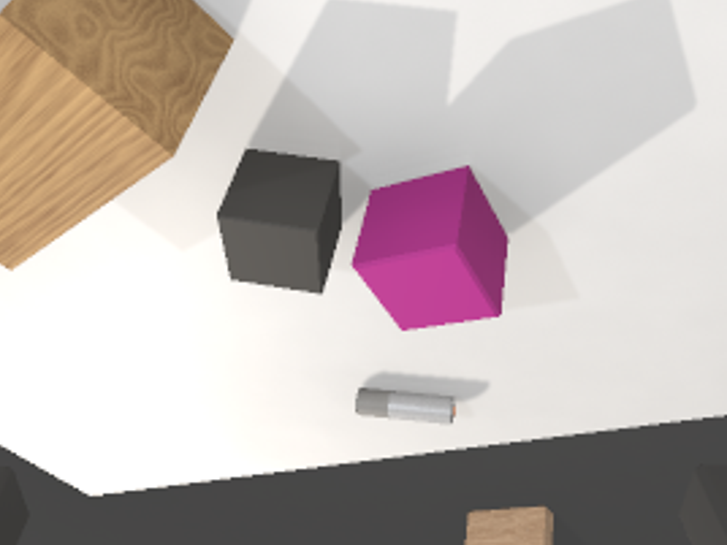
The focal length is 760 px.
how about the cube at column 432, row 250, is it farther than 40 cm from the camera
no
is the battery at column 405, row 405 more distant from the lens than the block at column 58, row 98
yes
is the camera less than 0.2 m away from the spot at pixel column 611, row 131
no
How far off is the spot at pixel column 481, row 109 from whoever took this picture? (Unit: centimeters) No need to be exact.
Roughly 25 cm from the viewpoint.
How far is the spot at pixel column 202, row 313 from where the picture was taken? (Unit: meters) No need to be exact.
Looks like 0.38 m.
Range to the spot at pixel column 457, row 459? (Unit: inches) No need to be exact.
Somewhere near 80 in.
